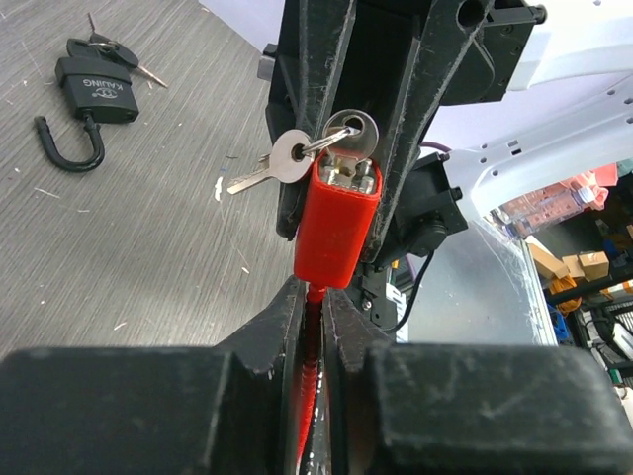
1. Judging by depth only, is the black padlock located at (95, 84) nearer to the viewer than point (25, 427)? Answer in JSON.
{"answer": false}
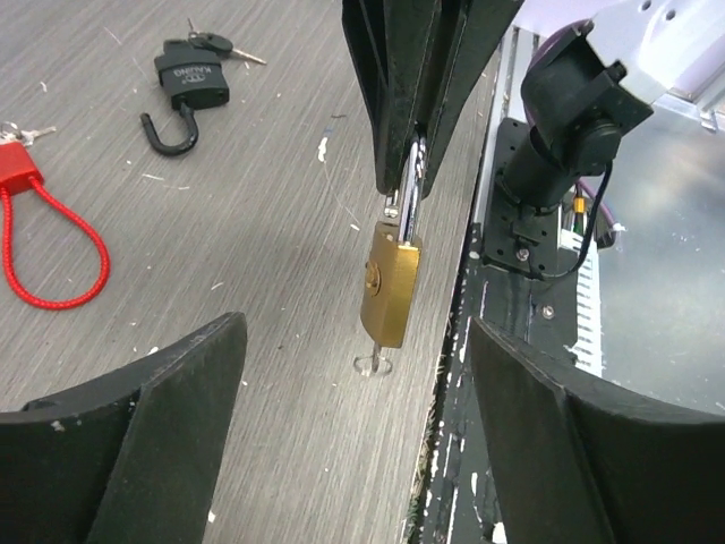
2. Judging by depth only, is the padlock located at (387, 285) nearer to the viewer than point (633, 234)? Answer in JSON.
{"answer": true}
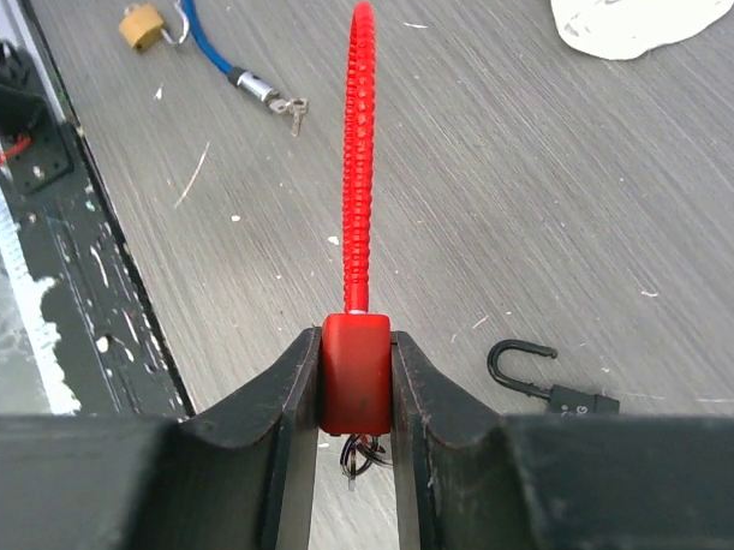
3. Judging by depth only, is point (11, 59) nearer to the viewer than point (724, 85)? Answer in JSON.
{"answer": false}
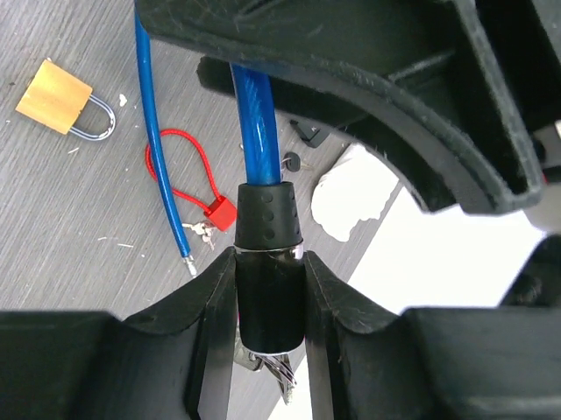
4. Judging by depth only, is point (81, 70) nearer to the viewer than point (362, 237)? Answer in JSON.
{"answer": true}
